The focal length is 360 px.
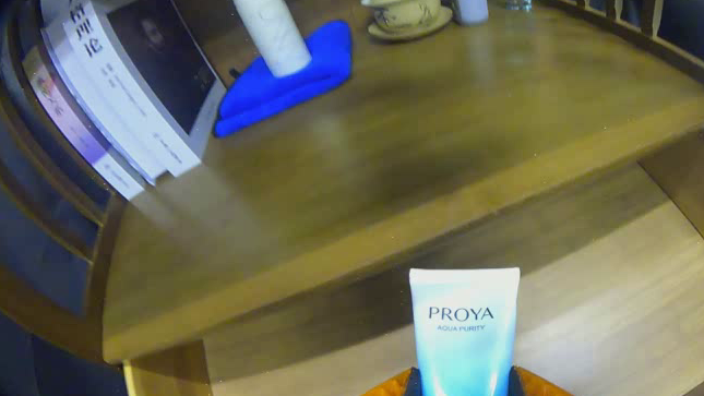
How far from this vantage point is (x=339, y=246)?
0.609 ft

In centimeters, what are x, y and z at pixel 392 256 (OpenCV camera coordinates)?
(1.9, 3.3, 17.1)

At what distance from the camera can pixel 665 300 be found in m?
0.171

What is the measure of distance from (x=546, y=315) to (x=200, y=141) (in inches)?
13.24

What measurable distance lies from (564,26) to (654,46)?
0.096 meters

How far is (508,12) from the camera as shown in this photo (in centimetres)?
32.1

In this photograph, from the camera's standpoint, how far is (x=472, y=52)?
0.275m

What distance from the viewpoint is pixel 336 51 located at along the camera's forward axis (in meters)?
0.320

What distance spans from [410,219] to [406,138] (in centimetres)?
7.1

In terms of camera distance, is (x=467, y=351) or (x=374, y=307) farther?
(x=374, y=307)

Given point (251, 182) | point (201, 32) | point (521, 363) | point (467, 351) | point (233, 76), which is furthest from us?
point (233, 76)

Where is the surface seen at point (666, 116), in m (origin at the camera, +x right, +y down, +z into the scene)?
(0.191, -0.068, 0.156)

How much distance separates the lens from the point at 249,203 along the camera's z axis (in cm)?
23.8

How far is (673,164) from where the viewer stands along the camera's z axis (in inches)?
7.96

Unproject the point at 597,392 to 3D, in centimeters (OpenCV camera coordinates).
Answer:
(14.8, 14.7, 15.7)

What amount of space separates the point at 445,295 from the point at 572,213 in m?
0.193

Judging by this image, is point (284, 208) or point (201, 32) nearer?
point (284, 208)

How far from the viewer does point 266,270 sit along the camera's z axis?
0.194 m

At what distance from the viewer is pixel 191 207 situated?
26.5 cm

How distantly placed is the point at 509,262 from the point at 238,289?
0.190 m

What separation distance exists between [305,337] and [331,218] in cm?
13.6

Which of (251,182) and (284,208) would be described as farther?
(251,182)

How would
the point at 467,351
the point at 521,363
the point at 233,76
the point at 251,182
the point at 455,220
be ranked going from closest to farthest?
the point at 467,351
the point at 455,220
the point at 521,363
the point at 251,182
the point at 233,76
